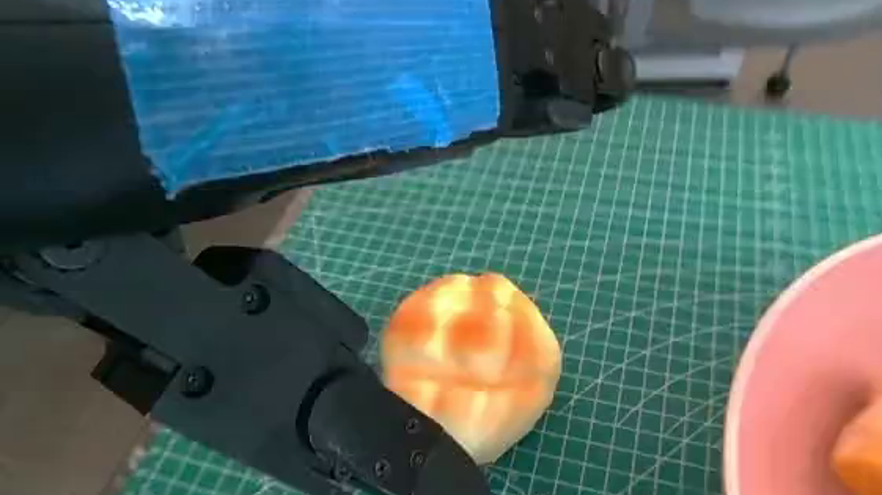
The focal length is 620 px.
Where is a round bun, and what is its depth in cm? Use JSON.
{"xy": [472, 346], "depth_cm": 22.7}
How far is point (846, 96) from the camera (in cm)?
135.9
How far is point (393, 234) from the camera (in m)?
0.342
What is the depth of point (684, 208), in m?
0.344
